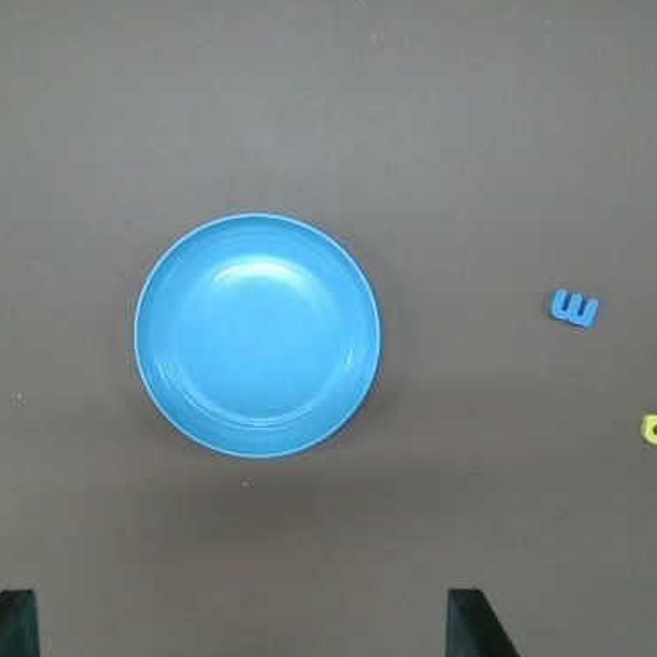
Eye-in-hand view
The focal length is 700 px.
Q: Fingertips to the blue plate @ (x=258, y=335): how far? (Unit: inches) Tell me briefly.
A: My estimate: 16 inches.
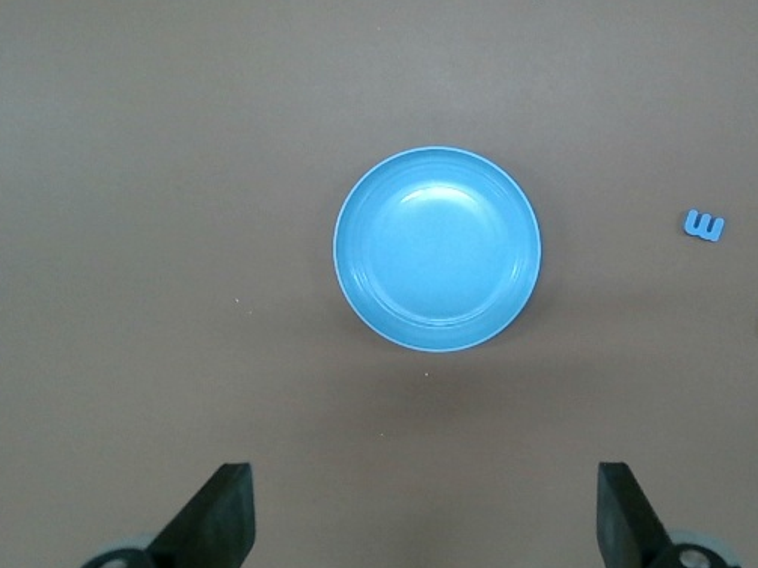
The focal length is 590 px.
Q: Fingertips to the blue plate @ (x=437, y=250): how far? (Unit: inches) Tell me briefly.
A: My estimate: 16 inches.
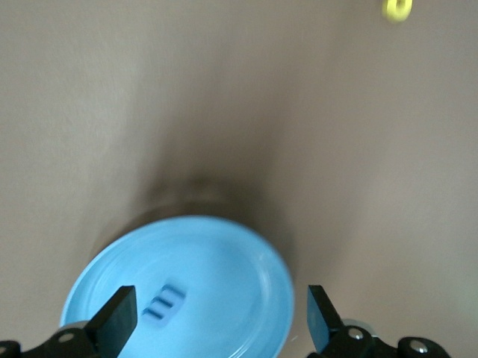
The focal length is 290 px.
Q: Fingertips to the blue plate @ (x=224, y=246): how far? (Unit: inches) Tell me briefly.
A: My estimate: 4 inches.
